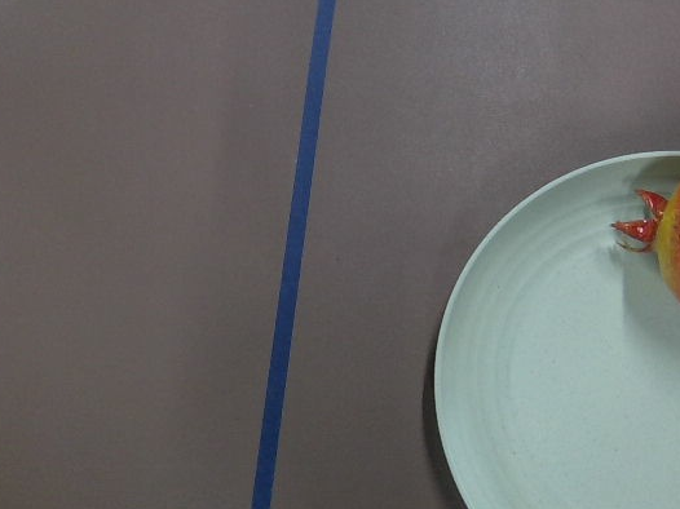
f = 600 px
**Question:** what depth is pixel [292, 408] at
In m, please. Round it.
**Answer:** 0.33 m.

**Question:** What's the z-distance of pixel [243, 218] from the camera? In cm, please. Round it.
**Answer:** 34 cm.

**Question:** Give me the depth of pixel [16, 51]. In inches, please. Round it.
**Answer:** 15 in.

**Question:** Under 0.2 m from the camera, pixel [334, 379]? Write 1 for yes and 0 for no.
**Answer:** 0

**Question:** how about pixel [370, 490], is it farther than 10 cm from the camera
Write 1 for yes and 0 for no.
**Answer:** 1

